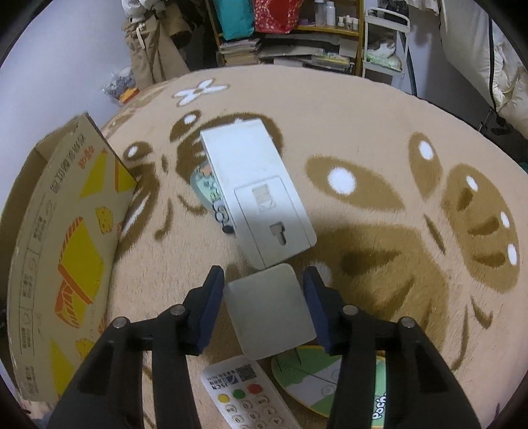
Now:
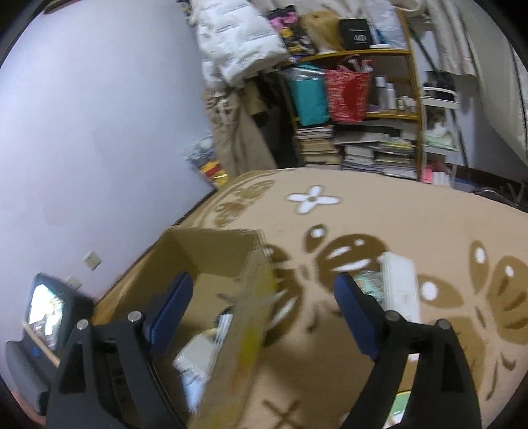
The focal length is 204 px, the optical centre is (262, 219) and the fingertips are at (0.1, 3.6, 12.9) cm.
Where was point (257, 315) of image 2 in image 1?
[90, 217]
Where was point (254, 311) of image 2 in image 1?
[81, 210]
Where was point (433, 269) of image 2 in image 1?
[348, 153]
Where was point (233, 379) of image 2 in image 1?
[60, 301]
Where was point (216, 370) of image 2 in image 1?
[14, 282]
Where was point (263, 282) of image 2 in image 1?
[101, 176]
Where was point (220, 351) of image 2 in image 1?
[17, 258]
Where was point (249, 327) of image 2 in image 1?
[74, 232]
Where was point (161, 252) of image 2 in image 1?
[26, 174]
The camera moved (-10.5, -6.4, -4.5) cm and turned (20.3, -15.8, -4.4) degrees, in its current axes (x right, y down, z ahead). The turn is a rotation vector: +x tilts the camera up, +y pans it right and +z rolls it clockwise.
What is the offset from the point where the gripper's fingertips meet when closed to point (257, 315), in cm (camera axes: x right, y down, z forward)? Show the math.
In image 1: (90, 217)
Lens distortion: too large to triangulate
Depth by eye ≈ 19.9 cm
Right of the camera ≈ -0.6 cm
Down from the camera ≈ 10.2 cm
From the fingertips = (right, down, depth) − fingertips = (-0.6, 10.2, 19.9) − (0.1, 3.6, 12.9) = (-0.7, 6.6, 7.0) cm
Between the fingers? no
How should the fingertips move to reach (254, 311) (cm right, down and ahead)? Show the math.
In image 1: (81, 210)
Lens distortion: too large to triangulate
Depth by eye ≈ 19.1 cm
Right of the camera ≈ -0.8 cm
Down from the camera ≈ 9.3 cm
From the fingertips = (right, down, depth) − fingertips = (-0.8, 9.3, 19.1) − (0.1, 3.6, 12.9) = (-0.9, 5.7, 6.2) cm
Between the fingers? no
